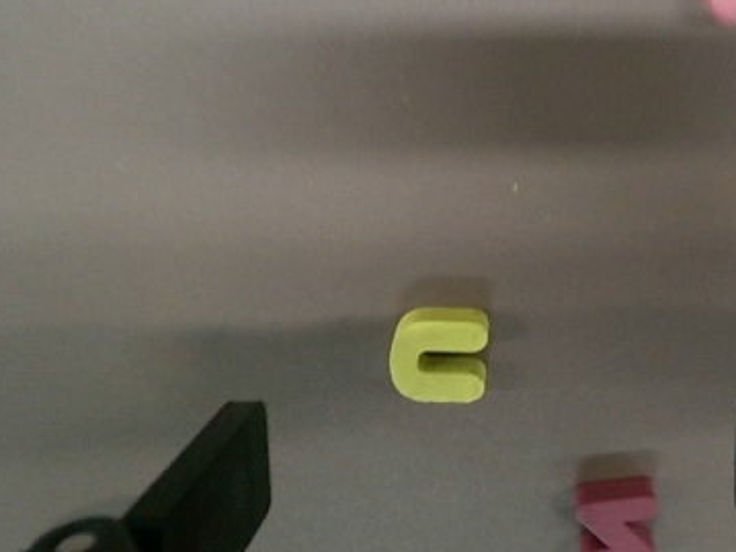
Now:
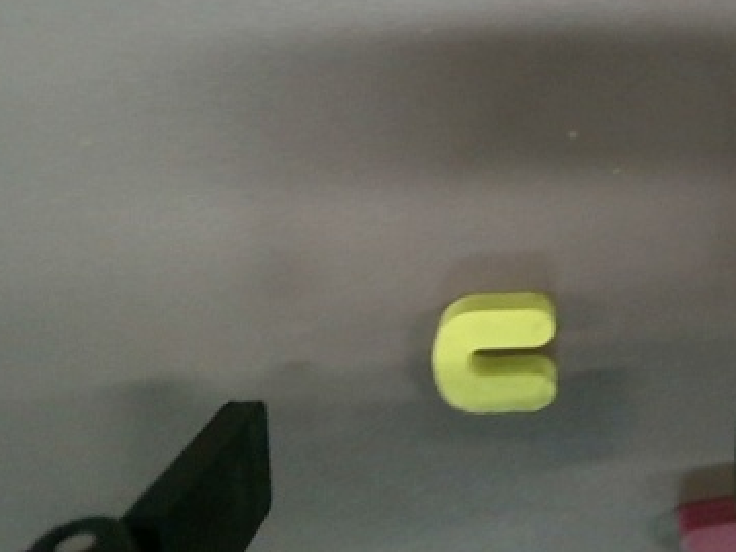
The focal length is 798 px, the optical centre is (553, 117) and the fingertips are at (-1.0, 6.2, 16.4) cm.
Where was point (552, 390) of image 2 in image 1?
[482, 387]
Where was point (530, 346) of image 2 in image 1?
[468, 351]
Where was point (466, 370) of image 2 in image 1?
[415, 367]
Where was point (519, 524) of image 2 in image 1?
[447, 493]
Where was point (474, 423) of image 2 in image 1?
[418, 408]
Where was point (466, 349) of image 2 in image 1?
[416, 350]
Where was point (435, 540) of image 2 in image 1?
[378, 501]
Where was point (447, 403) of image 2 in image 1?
[398, 390]
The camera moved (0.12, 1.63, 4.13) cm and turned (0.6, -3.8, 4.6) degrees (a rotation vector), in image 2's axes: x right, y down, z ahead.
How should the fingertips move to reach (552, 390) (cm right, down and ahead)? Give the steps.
Same point in image 1: (482, 387)
Lens distortion: small
Corrected for the turn = (482, 387) rotated by (-0.6, 3.8, -4.6) degrees = (557, 398)
Parallax in y = 398 - 390 = 8 px, too small to triangulate
Depth ≈ 16.1 cm
Right of the camera = (x - centre x) * depth / focal length = (552 - 553) * 16.1 / 798 = 0.0 cm
Down from the camera = (y - centre y) * depth / focal length = (390 - 117) * 16.1 / 798 = 5.5 cm
From the fingertips = (right, down, depth) - fingertips = (0.0, 5.5, 16.1) - (-1.0, 6.2, 16.4) = (1.0, -0.7, -0.3) cm
Between the fingers? yes
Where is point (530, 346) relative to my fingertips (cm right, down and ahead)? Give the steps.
Same point in image 1: (468, 351)
Lens distortion: small
Corrected for the turn = (468, 351) rotated by (-0.6, 3.8, -4.6) degrees = (540, 363)
Parallax in y = 363 - 346 = 17 px
Pixels from centre = 363 - 117 = 246 px
Depth = (focal length * move down - pixels from centre * move ahead) / parallax = (798 * 1.63 - 246 * 4.13) / 17 = (1300.74 - 1015.98) / 17 = 284.76 / 17 = 16.8 cm
Right of the camera = (x - centre x) * depth / focal length = (530 - 553) * 16.8 / 798 = -0.5 cm
Down from the camera = (y - centre y) * depth / focal length = (346 - 117) * 16.8 / 798 = 4.8 cm
From the fingertips = (right, down, depth) - fingertips = (-0.5, 4.8, 16.8) - (-1.0, 6.2, 16.4) = (0.5, -1.4, 0.4) cm
Between the fingers? maybe
